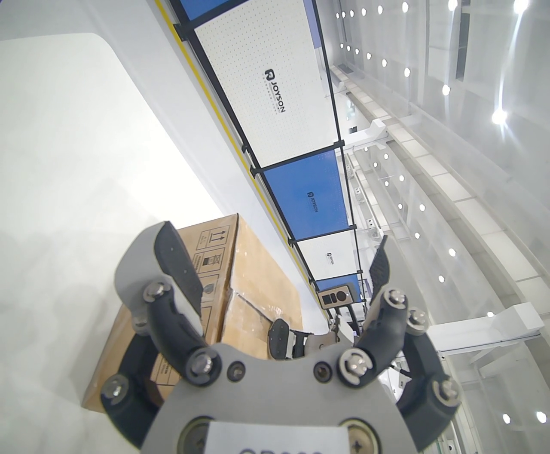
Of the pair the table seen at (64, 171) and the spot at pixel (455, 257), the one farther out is the spot at pixel (455, 257).
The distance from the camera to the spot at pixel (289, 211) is 3.06 metres.
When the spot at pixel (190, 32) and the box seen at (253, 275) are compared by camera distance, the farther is the spot at pixel (190, 32).
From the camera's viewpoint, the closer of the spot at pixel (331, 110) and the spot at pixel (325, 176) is the spot at pixel (331, 110).
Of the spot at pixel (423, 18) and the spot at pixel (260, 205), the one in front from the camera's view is the spot at pixel (260, 205).
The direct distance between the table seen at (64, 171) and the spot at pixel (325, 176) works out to 2.61 metres.
